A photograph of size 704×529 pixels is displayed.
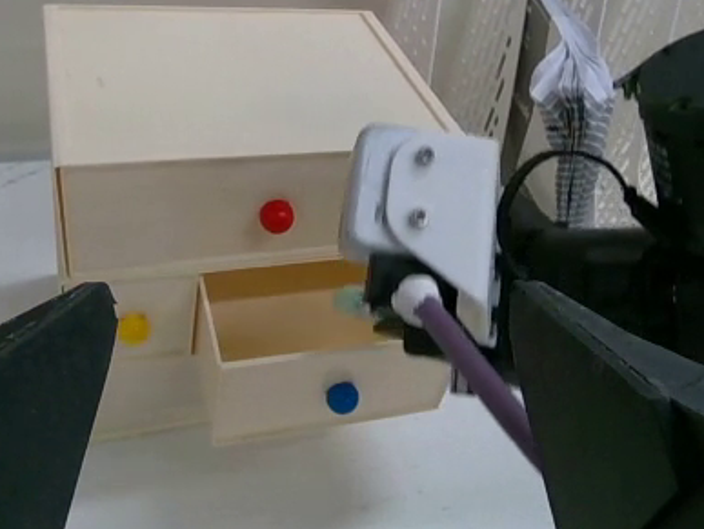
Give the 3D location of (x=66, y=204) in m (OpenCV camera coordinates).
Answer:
(-0.139, -0.029, 0.342)

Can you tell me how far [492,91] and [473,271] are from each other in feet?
1.592

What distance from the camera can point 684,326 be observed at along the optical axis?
238mm

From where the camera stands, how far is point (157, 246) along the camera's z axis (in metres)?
0.383

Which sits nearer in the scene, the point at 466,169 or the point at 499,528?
the point at 466,169

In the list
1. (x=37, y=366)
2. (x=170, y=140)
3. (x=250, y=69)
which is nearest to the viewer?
(x=37, y=366)

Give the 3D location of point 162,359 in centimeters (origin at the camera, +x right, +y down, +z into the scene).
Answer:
(-12.0, 6.0, 45.3)

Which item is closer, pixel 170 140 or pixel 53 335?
pixel 53 335

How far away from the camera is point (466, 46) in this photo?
26.63 inches

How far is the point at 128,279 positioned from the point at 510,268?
0.226 metres

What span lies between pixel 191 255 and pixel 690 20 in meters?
0.587

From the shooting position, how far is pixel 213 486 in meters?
0.488

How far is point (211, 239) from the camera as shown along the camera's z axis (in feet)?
1.292

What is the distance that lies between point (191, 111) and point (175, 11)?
0.390 feet

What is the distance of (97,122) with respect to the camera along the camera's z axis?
1.165 feet

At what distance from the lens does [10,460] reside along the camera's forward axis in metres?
0.103

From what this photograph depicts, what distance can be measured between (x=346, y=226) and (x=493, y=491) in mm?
378

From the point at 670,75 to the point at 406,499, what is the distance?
380 mm

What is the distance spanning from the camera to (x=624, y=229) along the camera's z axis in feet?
0.868

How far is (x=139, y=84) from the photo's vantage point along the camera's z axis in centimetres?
38.8

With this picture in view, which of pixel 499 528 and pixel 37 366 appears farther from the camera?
pixel 499 528

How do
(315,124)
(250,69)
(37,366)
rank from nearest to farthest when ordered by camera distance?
(37,366) → (315,124) → (250,69)

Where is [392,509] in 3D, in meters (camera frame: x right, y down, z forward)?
(0.027, 0.169, 0.503)
